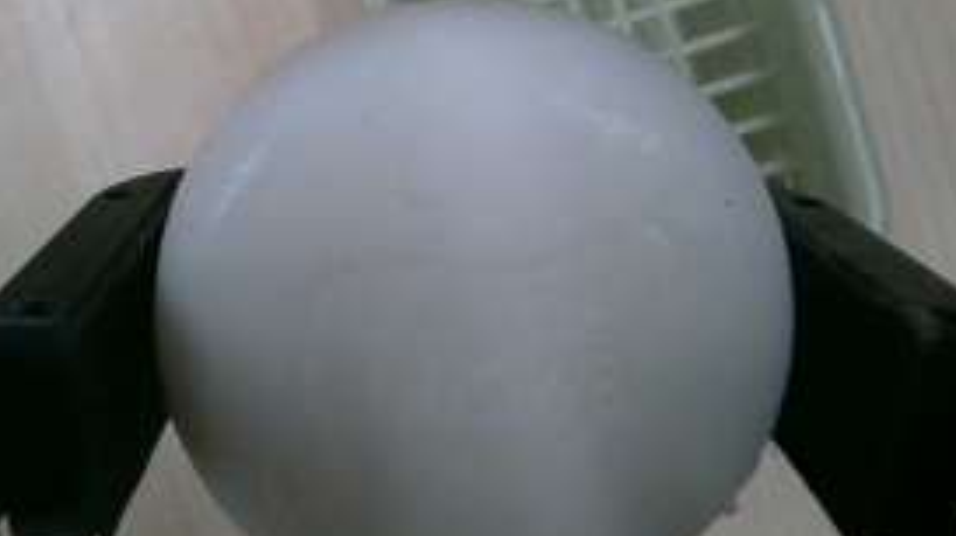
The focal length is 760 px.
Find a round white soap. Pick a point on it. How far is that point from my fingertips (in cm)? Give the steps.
Where the fingertips would meet: pixel (433, 205), depth ≈ 11.2 cm
Round white soap: pixel (474, 292), depth ≈ 6.7 cm
Forward = object depth - fingertip depth = 6.7 - 11.2 = -4.5 cm
Right of the fingertips ≈ 0.0 cm
Down from the fingertips ≈ 0.5 cm
Total distance = sqrt(forward^2 + right^2 + down^2) = sqrt((-4.5)^2 + 0.0^2 + 0.5^2) = 4.5 cm
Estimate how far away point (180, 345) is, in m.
0.074
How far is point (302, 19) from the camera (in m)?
0.182
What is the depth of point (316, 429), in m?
0.070
